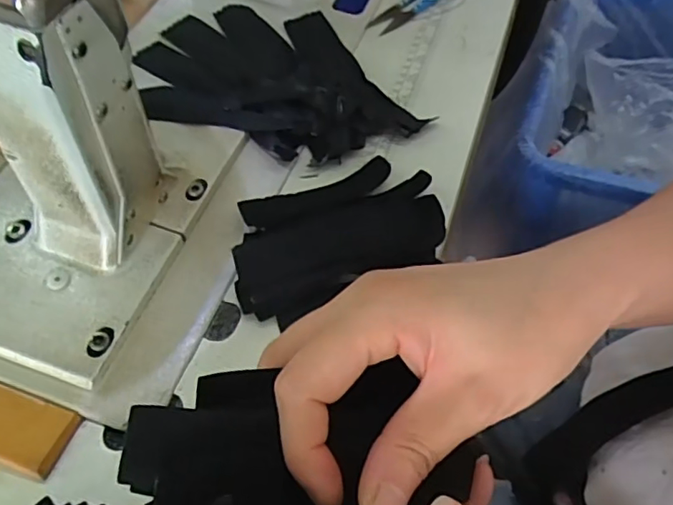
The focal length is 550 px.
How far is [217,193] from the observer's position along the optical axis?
1.196 ft

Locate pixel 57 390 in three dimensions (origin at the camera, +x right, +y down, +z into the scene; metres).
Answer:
(-0.148, 0.073, 0.295)

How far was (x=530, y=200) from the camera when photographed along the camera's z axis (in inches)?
25.80

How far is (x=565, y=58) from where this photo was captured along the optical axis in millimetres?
743

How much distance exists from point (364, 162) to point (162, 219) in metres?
0.14

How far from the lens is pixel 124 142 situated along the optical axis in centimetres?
28.6

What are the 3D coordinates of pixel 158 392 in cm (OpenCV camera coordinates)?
(-9.5, 7.5, 29.9)

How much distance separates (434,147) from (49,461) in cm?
29.3

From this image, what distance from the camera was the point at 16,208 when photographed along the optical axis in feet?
1.12

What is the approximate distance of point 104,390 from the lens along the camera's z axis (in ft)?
0.97

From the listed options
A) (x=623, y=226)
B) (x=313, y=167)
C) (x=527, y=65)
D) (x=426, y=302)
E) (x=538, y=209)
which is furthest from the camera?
(x=527, y=65)

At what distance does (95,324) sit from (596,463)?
328mm

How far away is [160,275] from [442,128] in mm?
216

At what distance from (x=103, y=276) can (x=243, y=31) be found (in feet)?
0.81

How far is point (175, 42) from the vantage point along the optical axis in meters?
0.45

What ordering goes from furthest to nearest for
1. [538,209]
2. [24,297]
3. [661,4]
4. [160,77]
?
1. [661,4]
2. [538,209]
3. [160,77]
4. [24,297]

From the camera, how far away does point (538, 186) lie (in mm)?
628

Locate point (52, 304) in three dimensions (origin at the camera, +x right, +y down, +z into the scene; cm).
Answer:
(-15.9, 2.9, 31.1)

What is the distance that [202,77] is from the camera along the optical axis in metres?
0.42

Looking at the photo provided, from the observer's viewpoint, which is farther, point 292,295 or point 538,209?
point 538,209

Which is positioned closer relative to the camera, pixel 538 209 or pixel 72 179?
pixel 72 179

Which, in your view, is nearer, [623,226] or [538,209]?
[623,226]

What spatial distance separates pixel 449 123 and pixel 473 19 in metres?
0.14
